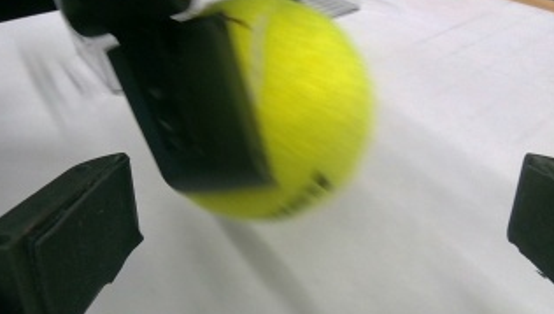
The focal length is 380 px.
* **the spot at pixel 234,160 camera range:** 82 millimeters
* **depth reading for the spot at pixel 190,241:** 172 millimeters
* **depth of the spot at pixel 274,258:** 163 millimeters
* **depth of the spot at pixel 295,227:** 175 millimeters
* **Euclidean distance the spot at pixel 190,241 to the spot at pixel 234,160:** 102 millimeters
* **camera range to the spot at pixel 42,65:** 302 millimeters
